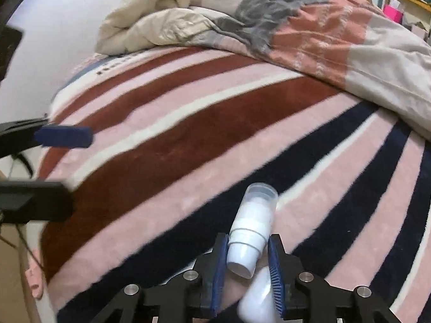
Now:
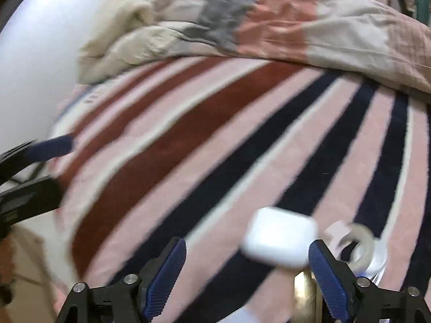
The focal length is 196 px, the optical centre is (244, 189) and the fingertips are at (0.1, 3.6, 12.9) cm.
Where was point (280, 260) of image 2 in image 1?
out of view
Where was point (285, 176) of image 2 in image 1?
[302, 226]
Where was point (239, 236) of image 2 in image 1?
[236, 295]
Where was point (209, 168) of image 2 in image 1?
[212, 194]
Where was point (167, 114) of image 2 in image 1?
[174, 111]
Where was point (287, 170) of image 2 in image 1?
[306, 219]
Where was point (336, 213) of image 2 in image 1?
[351, 281]
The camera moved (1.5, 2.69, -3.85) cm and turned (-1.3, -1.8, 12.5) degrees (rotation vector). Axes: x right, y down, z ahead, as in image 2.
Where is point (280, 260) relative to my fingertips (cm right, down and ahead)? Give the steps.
Match in image 1: out of view, so can't triangulate
Estimated depth: about 13.1 cm
Right of the camera: about 2.5 cm
Down from the camera: about 5.0 cm
From the fingertips = (right, down, depth) - fingertips = (2.5, 5.0, 13.1) - (0.1, 3.6, 12.9) = (2.4, 1.4, 0.2) cm
Between the fingers? maybe
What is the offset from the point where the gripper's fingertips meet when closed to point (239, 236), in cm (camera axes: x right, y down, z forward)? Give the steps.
Match in image 1: (236, 295)
Lens distortion: too large to triangulate
Estimated depth: about 15.2 cm
Right of the camera = (x - centre x) * depth / focal length = (239 - 244) * 15.2 / 196 = -0.4 cm
Down from the camera = (y - centre y) * depth / focal length = (236 - 189) * 15.2 / 196 = 3.6 cm
From the fingertips = (right, down, depth) - fingertips = (-0.4, 3.6, 15.2) - (0.1, 3.6, 12.9) = (-0.5, 0.0, 2.3) cm
Between the fingers? no
